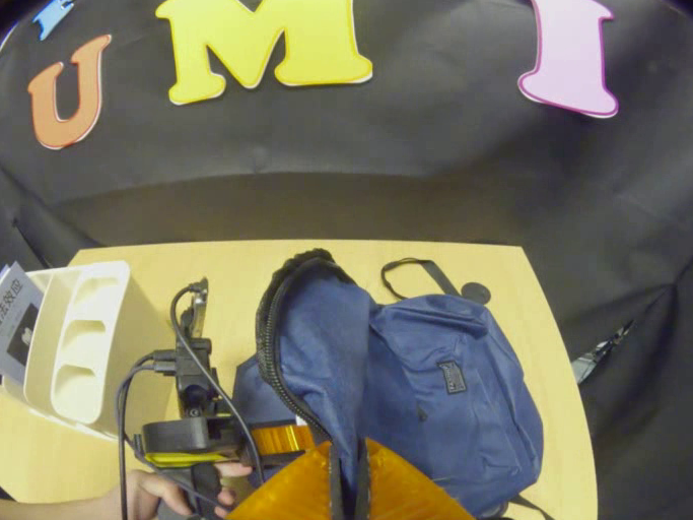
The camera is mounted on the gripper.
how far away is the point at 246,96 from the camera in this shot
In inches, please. About 17.3 inches
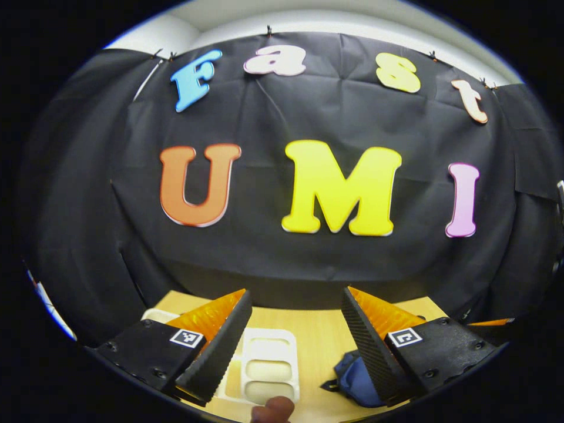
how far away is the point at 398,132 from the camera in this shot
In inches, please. About 16.7 inches
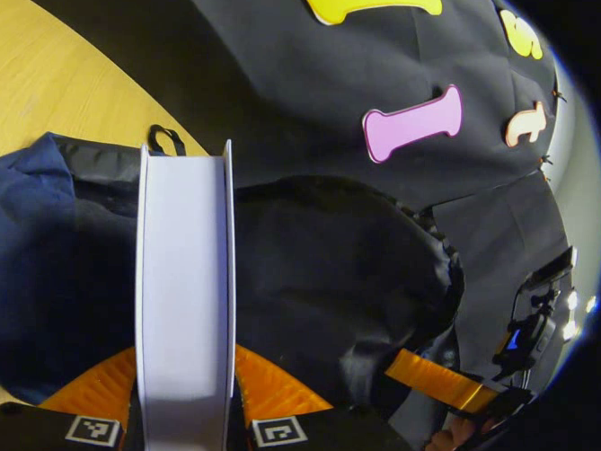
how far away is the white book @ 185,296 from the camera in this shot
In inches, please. About 3.6 inches
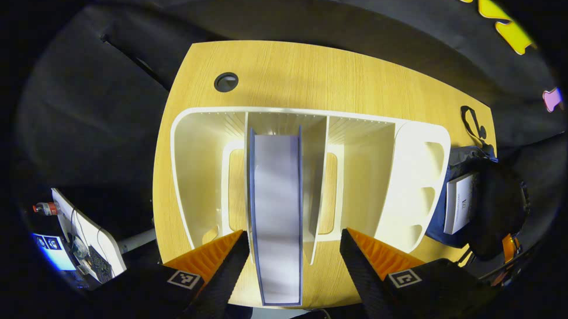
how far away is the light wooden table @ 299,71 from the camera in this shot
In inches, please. About 15.3 inches
